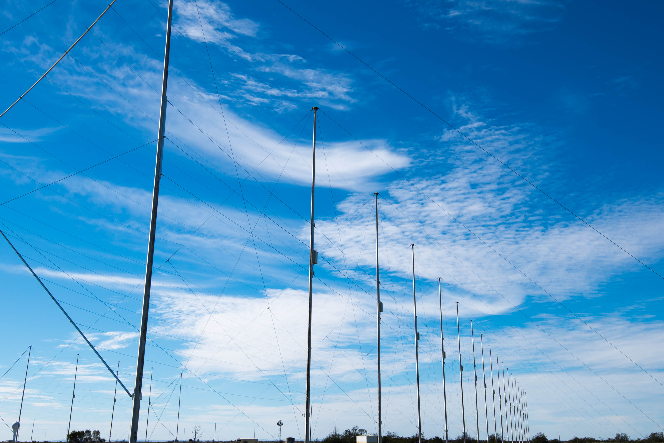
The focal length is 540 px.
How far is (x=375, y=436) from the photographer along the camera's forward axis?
3078 inches

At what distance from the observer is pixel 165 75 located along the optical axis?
72.3 feet

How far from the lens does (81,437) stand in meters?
61.3

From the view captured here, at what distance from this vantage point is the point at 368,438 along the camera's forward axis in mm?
74193

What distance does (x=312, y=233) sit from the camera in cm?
3610

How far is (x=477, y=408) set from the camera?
75.0 m

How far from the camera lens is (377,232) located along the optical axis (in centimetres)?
4688

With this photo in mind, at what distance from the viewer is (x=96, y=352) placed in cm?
1807

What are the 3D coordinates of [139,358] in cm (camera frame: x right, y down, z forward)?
(-673, 480, 1938)

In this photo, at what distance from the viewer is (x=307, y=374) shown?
32266mm

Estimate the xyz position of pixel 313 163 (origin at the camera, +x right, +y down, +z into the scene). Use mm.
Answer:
(-1282, -4068, 37938)
